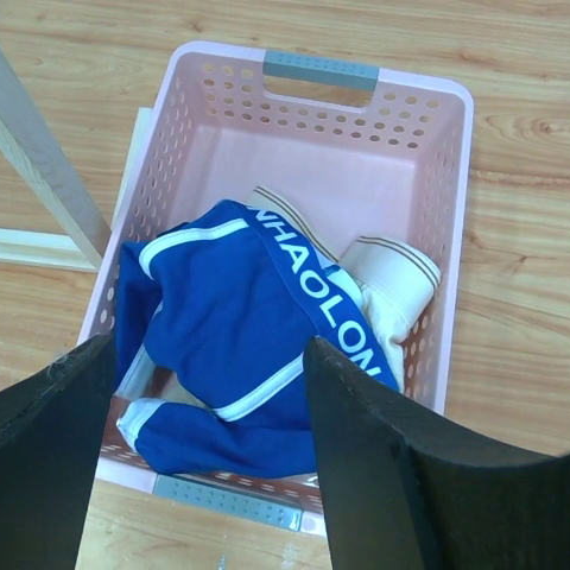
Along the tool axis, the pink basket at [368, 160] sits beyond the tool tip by two hundred sixty-four millimetres.
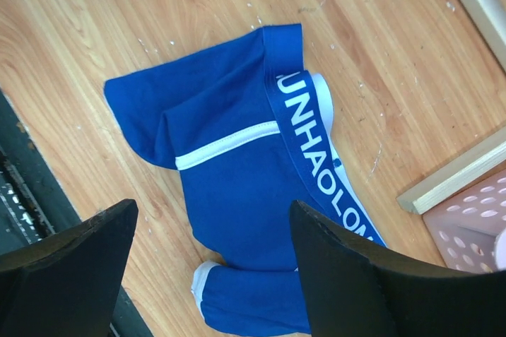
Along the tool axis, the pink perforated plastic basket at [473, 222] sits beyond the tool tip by seventeen millimetres.
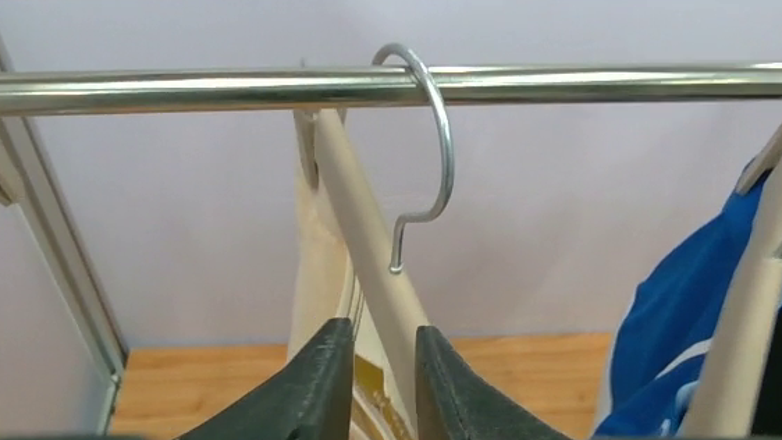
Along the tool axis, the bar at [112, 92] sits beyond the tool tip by thirty-two millimetres.
